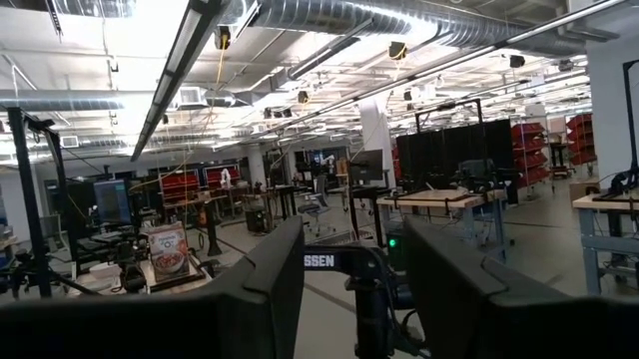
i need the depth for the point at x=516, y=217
207.9 inches

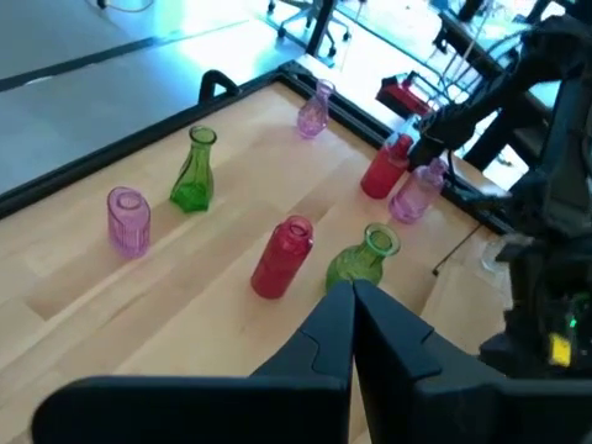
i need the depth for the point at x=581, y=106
16.9 inches

